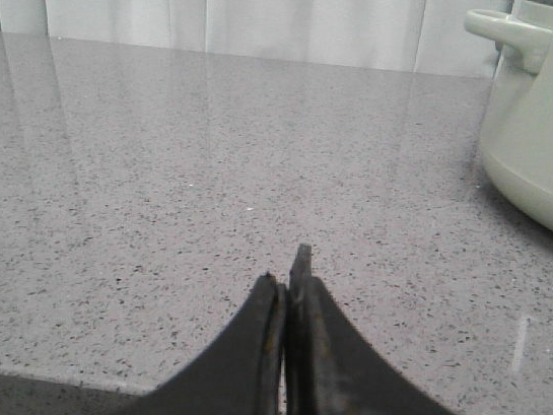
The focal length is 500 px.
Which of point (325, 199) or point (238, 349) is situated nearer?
point (238, 349)

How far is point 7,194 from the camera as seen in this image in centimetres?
32.9

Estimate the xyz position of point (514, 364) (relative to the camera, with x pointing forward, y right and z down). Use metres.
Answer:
(0.209, 0.101, 0.066)

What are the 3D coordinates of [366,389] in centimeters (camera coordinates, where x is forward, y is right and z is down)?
(7.1, 1.3, 2.6)

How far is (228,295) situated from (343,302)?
5.6cm

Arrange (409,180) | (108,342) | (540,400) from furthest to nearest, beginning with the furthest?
(409,180), (108,342), (540,400)

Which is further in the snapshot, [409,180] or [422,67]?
[422,67]

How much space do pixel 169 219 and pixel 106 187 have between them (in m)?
0.07

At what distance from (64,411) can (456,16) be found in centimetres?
69.0

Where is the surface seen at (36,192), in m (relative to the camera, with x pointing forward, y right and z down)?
(0.333, -0.156, -0.010)

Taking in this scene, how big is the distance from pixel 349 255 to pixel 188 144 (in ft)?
0.66

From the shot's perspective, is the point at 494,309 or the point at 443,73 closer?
the point at 494,309

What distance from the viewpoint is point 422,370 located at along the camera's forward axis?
0.20 meters

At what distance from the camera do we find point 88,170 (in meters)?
0.37

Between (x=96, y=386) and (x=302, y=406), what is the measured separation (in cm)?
13.2

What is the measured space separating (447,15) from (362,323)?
0.60m

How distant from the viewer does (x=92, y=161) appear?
380 millimetres

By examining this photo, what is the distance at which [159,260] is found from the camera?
26.8cm

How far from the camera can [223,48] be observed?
0.78 m

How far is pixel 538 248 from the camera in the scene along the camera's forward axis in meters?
0.29

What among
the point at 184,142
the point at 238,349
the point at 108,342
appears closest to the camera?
the point at 238,349

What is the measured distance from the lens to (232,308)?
235 millimetres

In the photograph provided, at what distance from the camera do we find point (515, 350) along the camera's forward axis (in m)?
0.22
